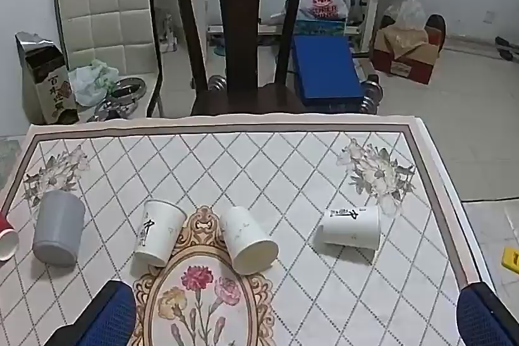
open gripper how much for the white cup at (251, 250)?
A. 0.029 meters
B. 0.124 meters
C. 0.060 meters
C.
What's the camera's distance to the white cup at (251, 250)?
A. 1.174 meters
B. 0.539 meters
B.
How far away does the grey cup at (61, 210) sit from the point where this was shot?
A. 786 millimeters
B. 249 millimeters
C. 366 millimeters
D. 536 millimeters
D.
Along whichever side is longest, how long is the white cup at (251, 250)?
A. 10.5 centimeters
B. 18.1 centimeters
A.
